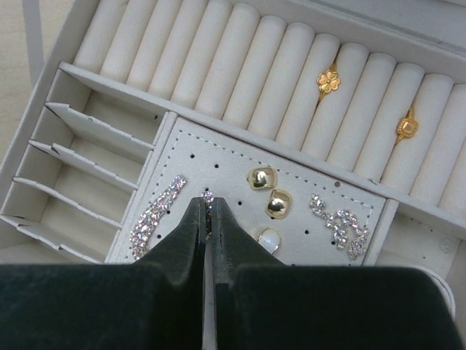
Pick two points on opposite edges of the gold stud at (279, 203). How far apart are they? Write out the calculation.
Physical span ~ 1.3 cm
Opposite edges: (274, 218), (284, 190)
Span in pixels = sqrt((284 - 274)**2 + (218 - 190)**2) = 30 px
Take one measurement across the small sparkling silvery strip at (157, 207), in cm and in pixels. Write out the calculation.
Physical span ~ 4.0 cm
Opposite edges: (132, 253), (176, 176)
Span in pixels = sqrt((176 - 132)**2 + (253 - 176)**2) = 89 px
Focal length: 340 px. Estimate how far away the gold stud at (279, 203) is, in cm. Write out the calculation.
Distance from the camera = focal length * physical span / span in pixels = 340 * 1.3 / 30 = 14.7 cm
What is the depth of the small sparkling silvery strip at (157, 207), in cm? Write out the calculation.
Distance from the camera = focal length * physical span / span in pixels = 340 * 4.0 / 89 = 15.3 cm
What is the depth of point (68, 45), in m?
0.17
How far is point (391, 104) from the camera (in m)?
0.15
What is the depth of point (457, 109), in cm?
15.2
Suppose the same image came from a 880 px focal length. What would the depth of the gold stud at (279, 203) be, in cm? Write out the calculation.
Distance from the camera = focal length * physical span / span in pixels = 880 * 1.3 / 30 = 38.1 cm
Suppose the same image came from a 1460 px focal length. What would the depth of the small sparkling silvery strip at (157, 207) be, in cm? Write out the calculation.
Distance from the camera = focal length * physical span / span in pixels = 1460 * 4.0 / 89 = 65.6 cm
